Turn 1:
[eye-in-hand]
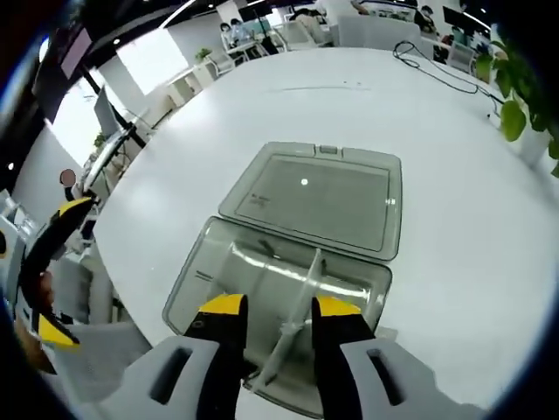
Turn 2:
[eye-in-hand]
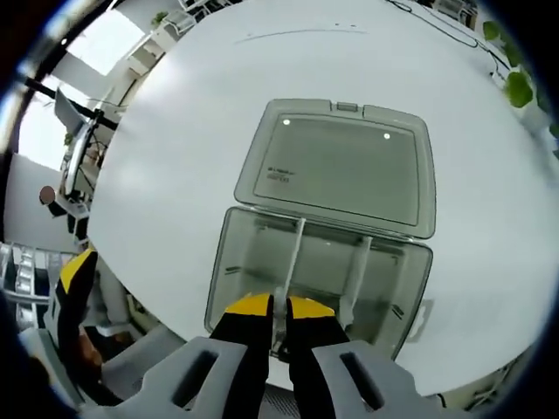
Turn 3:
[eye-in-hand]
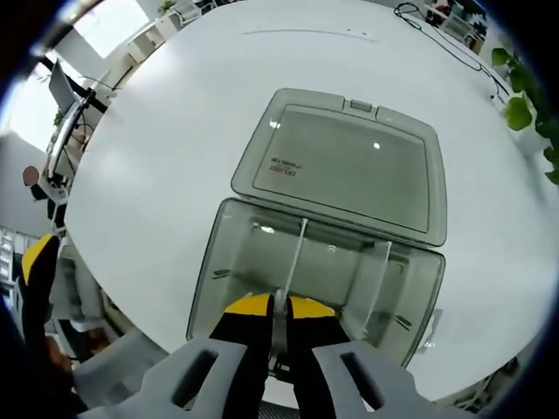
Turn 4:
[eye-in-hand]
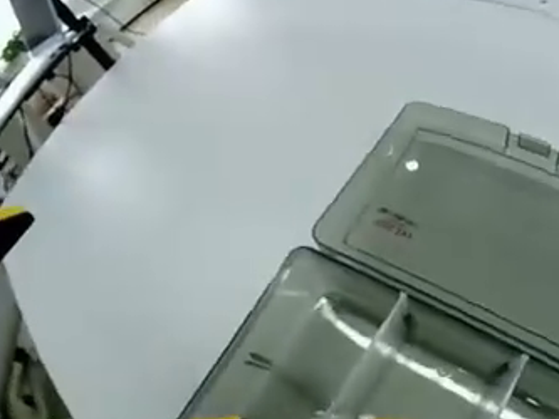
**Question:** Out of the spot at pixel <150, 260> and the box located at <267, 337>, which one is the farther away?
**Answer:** Farther: the spot at pixel <150, 260>

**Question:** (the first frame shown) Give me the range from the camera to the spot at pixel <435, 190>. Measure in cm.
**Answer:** It's roughly 15.6 cm from the lens.

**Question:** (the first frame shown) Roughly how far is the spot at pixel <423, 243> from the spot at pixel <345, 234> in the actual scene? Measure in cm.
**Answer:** It comes to 8.8 cm.

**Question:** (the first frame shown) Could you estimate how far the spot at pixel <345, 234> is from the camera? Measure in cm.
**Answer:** I'd say 13.8 cm.

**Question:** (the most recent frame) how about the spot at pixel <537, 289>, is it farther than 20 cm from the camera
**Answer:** No.

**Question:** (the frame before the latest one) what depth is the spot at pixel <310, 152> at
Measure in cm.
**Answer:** 13.5 cm, roughly.

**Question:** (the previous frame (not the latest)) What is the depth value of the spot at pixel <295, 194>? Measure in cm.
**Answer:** 12.7 cm, roughly.

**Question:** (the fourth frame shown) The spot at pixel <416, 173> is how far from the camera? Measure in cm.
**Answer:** About 17.9 cm from the camera.

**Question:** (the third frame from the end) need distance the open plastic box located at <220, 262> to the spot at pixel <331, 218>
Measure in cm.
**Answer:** The distance is about 9.4 cm.

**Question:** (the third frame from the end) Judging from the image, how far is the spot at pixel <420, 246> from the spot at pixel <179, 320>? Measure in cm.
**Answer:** About 28.2 cm apart.

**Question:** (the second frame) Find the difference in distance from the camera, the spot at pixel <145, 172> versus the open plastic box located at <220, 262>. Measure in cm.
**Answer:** Around 12.5 cm, I think.

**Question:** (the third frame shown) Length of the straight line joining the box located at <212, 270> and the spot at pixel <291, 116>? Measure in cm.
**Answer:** Approximately 13.9 cm.

